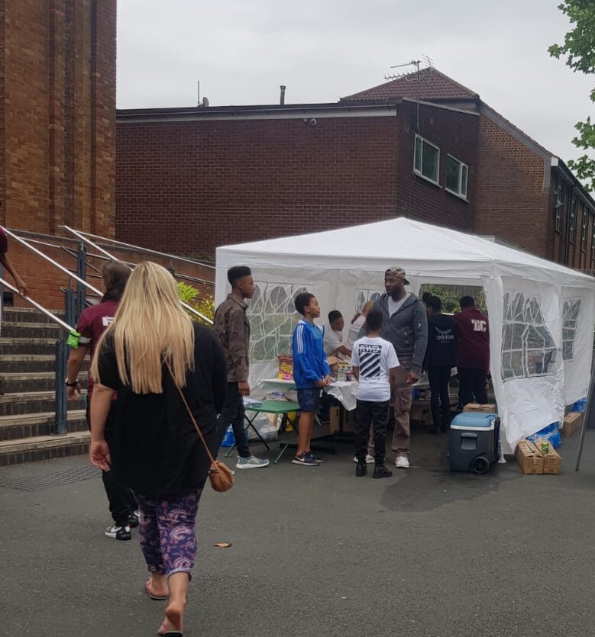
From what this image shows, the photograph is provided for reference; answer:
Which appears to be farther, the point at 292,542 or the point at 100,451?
the point at 292,542

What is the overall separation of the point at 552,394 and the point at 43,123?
28.9ft

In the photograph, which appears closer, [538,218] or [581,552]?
[581,552]

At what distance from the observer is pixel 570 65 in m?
21.5

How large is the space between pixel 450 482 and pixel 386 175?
12.7 metres

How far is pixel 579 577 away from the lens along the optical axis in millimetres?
5141

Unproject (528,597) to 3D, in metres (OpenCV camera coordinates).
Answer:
(1.30, 1.57, 4.76)

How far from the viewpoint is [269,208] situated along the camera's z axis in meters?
20.6

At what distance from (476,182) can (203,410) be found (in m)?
25.4

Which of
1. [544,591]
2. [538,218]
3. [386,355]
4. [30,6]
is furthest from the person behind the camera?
[538,218]

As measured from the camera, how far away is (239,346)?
7992 millimetres

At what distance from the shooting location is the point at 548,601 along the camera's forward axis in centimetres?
470

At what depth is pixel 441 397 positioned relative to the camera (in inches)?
452

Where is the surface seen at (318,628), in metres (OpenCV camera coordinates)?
(0.11, 1.55, 4.23)

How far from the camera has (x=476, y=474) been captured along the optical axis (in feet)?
27.6

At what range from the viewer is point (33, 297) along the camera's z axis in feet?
40.7

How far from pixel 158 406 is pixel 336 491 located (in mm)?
3791

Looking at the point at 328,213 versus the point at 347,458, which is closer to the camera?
the point at 347,458

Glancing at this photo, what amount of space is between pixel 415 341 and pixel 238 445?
86.4 inches

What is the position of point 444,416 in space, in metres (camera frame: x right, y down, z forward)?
(1.97, 1.33, 11.42)

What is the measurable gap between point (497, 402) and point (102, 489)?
14.3 ft

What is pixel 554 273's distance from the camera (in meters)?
11.5

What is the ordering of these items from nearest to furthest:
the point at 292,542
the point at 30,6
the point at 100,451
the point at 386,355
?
the point at 100,451 < the point at 292,542 < the point at 386,355 < the point at 30,6
